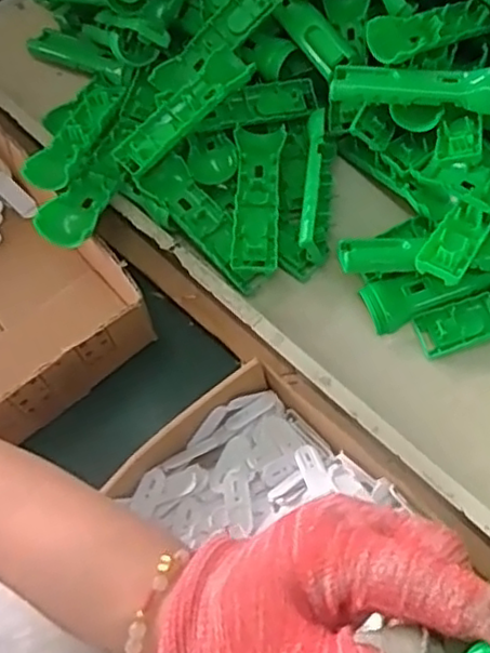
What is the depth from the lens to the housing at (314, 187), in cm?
67.8
